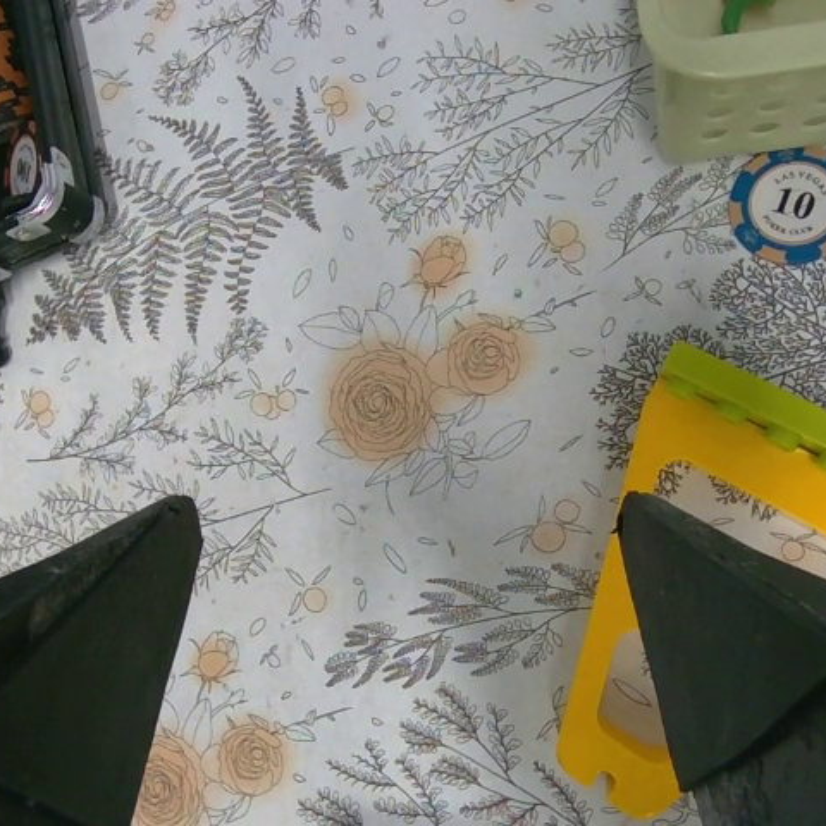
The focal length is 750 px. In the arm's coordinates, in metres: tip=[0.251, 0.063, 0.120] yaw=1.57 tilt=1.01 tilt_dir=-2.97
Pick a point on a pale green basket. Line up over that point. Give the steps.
Pale green basket: pixel (813, 38)
Spot straight below the gripper: (503, 510)
Error right in the image ≈ 0.089 m
Error up in the image ≈ 0.110 m
Image right, in the arm's axes = (cos(yaw), sin(yaw)) = (cos(1.57), sin(1.57)) = (0.001, 1.000)
Image up, in the arm's axes = (-sin(yaw), cos(yaw)) = (-1.000, 0.001)
Move = error right × image right + error up × image up = 0.089 × (0.001, 1.000) + 0.110 × (-1.000, 0.001) = (-0.110, 0.089) m
Target = tip + move = (0.251, 0.063) + (-0.110, 0.089) = (0.141, 0.152) m
Distance to move = √((-0.110)² + 0.089²) = 0.141 m
Lined up to begin with (within 0.02 m)? 0.141 ≥ 0.02, so no
